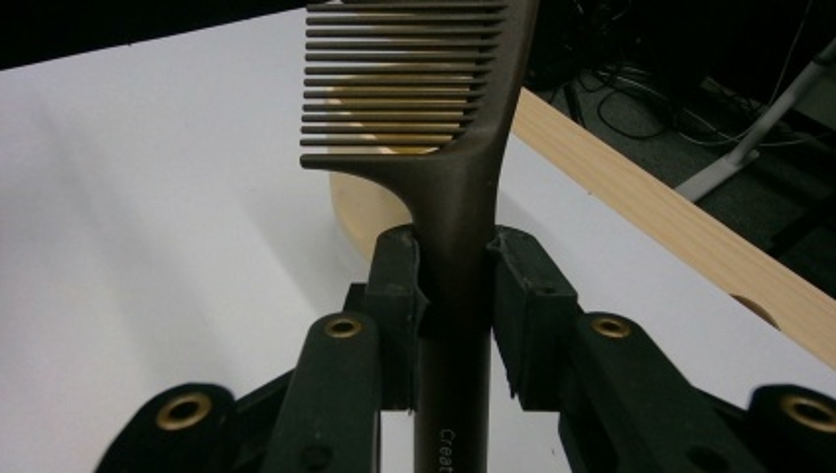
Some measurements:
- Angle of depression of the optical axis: 51°
